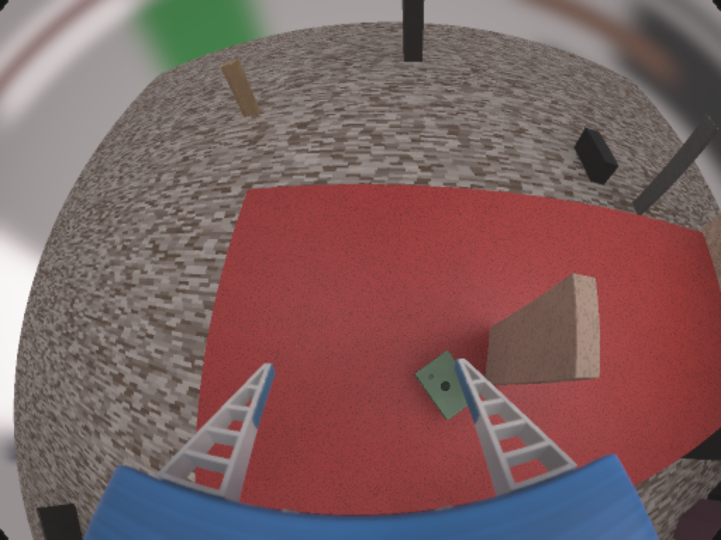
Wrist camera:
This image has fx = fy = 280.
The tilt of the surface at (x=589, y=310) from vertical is 90 degrees.
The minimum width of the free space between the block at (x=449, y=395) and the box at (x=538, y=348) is 0.02 m.
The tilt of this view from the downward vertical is 24 degrees.
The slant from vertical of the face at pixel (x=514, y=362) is 0 degrees.
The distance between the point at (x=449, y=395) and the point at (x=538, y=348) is 0.14 m.
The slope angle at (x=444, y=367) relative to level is 0 degrees.
